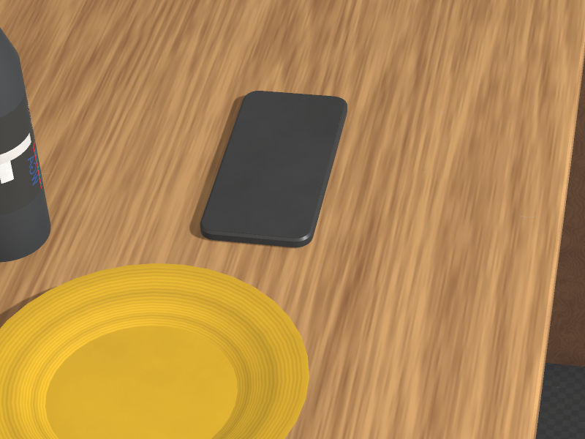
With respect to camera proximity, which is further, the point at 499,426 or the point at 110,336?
the point at 110,336

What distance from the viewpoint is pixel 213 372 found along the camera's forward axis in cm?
108.1

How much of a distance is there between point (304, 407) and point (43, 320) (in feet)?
0.58

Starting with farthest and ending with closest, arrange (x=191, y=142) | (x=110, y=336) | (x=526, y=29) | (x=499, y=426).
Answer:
(x=526, y=29) → (x=191, y=142) → (x=110, y=336) → (x=499, y=426)

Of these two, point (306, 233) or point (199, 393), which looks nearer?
point (199, 393)

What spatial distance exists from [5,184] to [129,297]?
0.11 m

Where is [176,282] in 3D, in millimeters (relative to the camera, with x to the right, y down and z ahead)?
(-73, 40, 1129)

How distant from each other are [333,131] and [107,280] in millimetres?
211

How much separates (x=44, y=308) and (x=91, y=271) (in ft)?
0.18

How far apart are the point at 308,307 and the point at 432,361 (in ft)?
0.30

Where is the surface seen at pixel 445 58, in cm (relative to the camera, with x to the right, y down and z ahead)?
(11.3, -11.9, 131.8)

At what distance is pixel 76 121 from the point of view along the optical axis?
1284 mm

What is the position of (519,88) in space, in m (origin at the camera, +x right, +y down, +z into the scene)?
(0.164, -0.095, 1.286)

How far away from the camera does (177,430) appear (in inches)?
41.22

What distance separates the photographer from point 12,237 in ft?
3.81

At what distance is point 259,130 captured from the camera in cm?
125.1

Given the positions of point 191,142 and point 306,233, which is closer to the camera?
point 306,233

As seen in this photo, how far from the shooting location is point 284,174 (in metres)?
1.21

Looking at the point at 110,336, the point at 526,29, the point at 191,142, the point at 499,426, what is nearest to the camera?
the point at 499,426

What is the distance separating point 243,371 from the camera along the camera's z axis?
3.536 ft

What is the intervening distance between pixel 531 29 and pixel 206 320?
38.7cm

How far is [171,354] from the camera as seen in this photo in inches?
43.09

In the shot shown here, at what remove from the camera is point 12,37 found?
1367 millimetres
